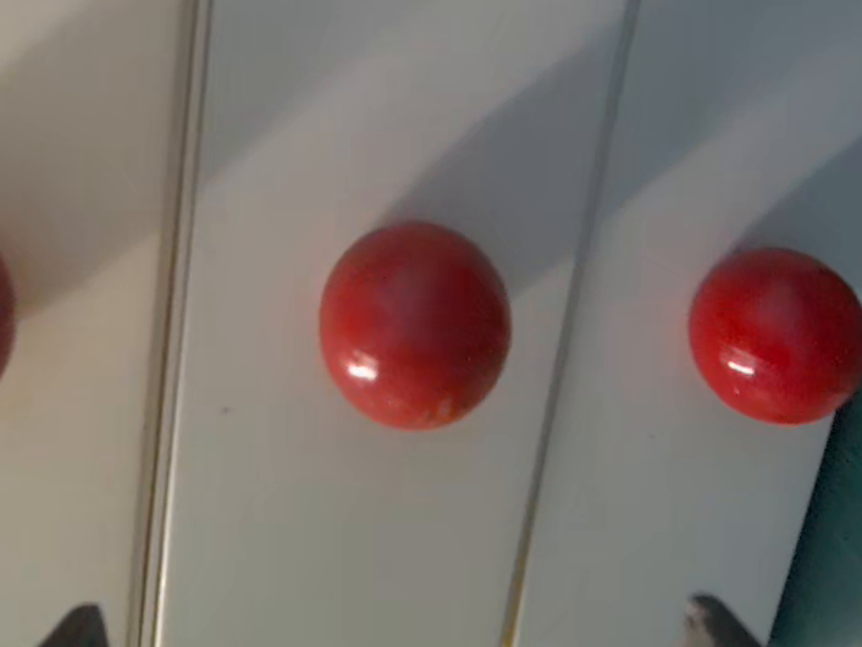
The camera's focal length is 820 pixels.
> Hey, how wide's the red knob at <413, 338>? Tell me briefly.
The red knob at <413, 338> is roughly 1.2 inches across.
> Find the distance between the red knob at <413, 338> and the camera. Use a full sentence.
The red knob at <413, 338> lies at roughly 4.9 inches from the camera.
